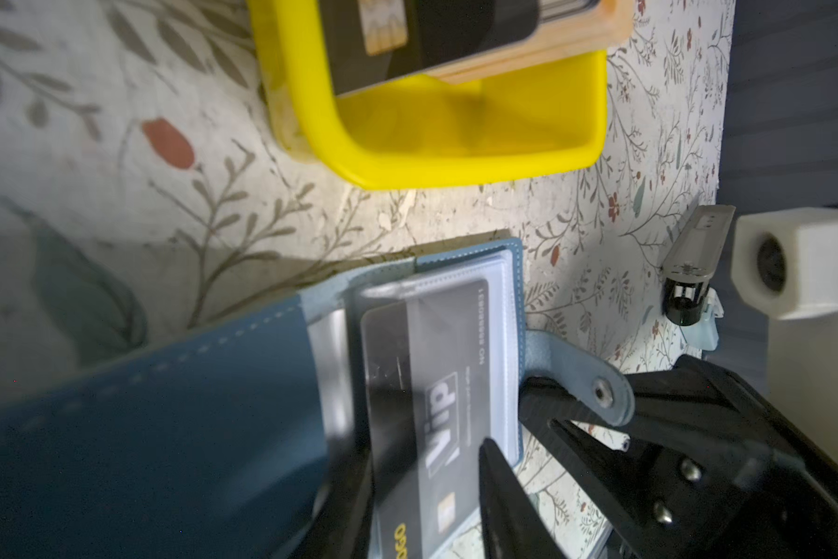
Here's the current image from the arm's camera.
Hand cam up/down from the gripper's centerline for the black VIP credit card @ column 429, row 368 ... Up.
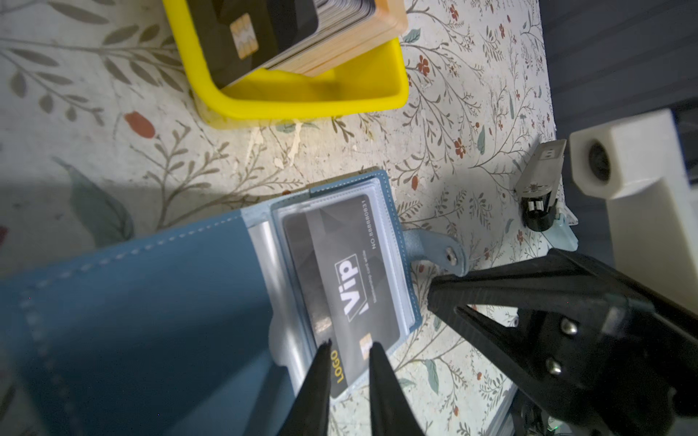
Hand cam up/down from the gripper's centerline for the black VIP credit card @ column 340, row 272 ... Up.
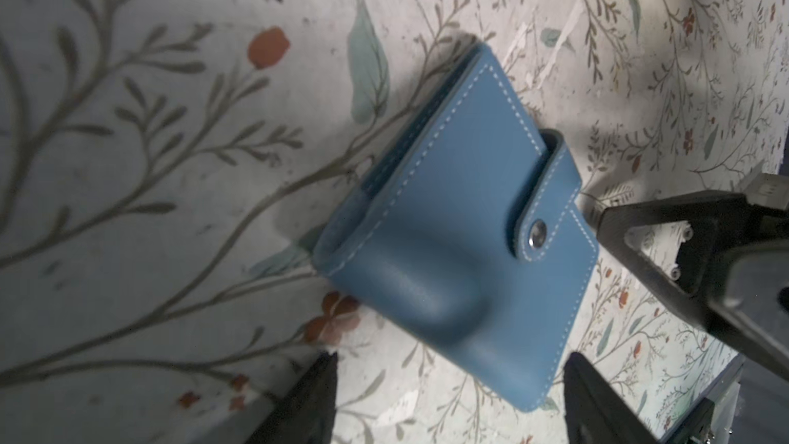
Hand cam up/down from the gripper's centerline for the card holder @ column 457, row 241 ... Up.
